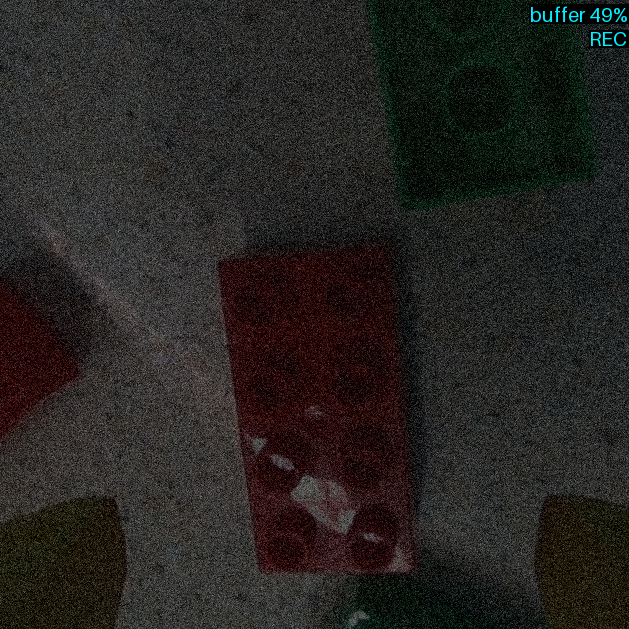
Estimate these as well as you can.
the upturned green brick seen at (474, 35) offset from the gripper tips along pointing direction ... 46 millimetres
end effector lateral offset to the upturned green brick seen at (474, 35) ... right 23 millimetres
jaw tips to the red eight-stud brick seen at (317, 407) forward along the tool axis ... 37 millimetres
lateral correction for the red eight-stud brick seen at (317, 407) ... left 2 millimetres
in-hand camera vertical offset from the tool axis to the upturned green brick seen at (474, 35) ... up 59 millimetres
